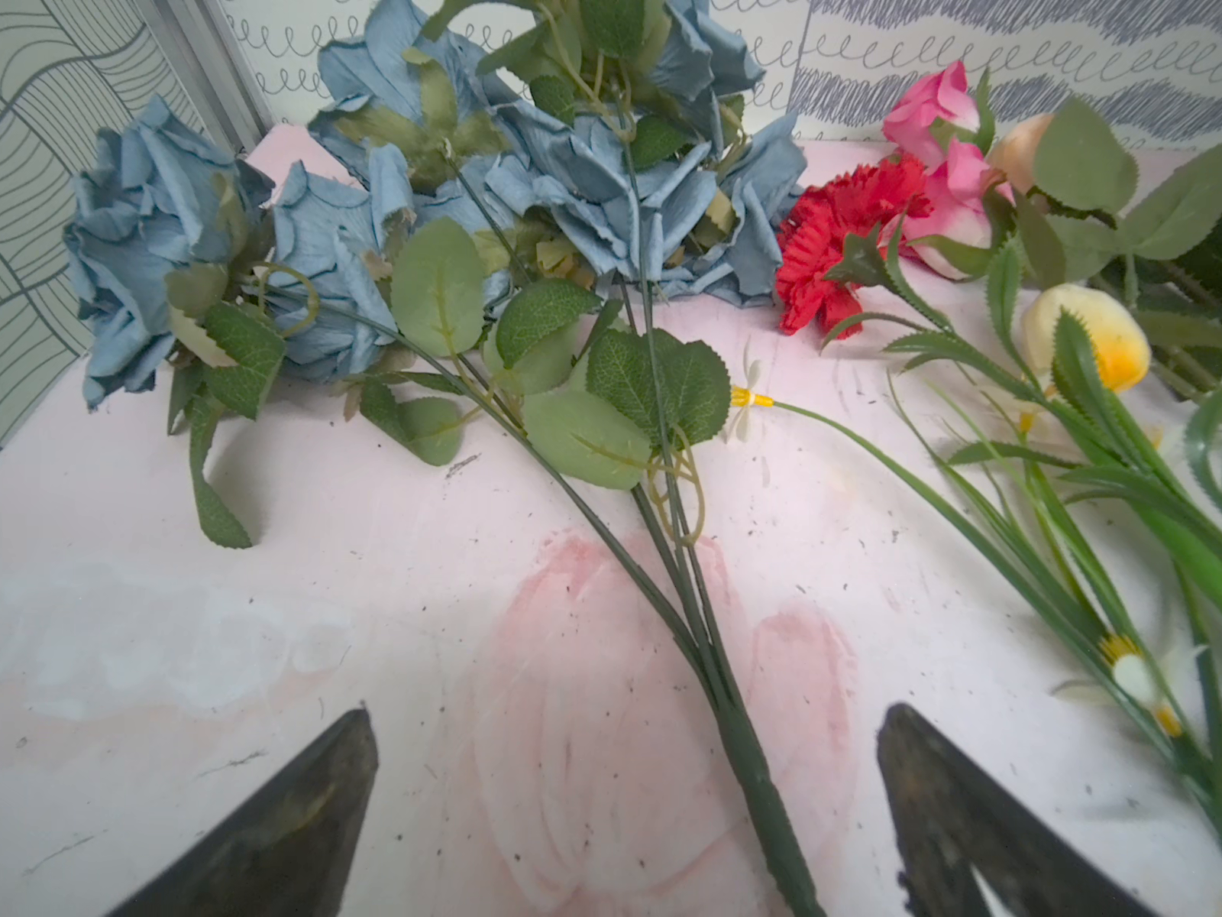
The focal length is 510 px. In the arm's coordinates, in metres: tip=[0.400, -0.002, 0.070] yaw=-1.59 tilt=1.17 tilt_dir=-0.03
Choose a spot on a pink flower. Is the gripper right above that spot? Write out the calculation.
Pink flower: at (955, 183)
Spot straight below the gripper: (625, 786)
Offset right in the picture: about 0.151 m
Offset up in the picture: about 0.211 m
Picture right, in the arm's axes = (cos(yaw), sin(yaw)) = (cos(-1.59), sin(-1.59)) = (-0.019, -1.000)
Picture up, in the arm's axes = (-sin(yaw), cos(yaw)) = (1.000, -0.019)
Move = offset right * picture right + offset up * picture up = 0.151 * (-0.019, -1.000) + 0.211 * (1.000, -0.019) = (0.208, -0.155) m
Goal = tip + move = (0.400, -0.002) + (0.208, -0.155) = (0.608, -0.157) m
Length of the move = sqrt(0.208^2 + (-0.155)^2) = 0.259 m
Lined up (within 0.02 m)? 0.259 >= 0.02, so no
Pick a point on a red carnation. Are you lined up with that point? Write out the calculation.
Red carnation: at (859, 202)
Spot straight below the gripper: (625, 786)
Offset right in the picture: about 0.092 m
Offset up in the picture: about 0.173 m
Picture right, in the arm's axes = (cos(yaw), sin(yaw)) = (cos(-1.59), sin(-1.59)) = (-0.019, -1.000)
Picture up, in the arm's axes = (-sin(yaw), cos(yaw)) = (1.000, -0.019)
Move = offset right * picture right + offset up * picture up = 0.092 * (-0.019, -1.000) + 0.173 * (1.000, -0.019) = (0.171, -0.095) m
Goal = tip + move = (0.400, -0.002) + (0.171, -0.095) = (0.571, -0.097) m
Length of the move = sqrt(0.171^2 + (-0.095)^2) = 0.196 m
Lined up (within 0.02 m)? 0.196 >= 0.02, so no
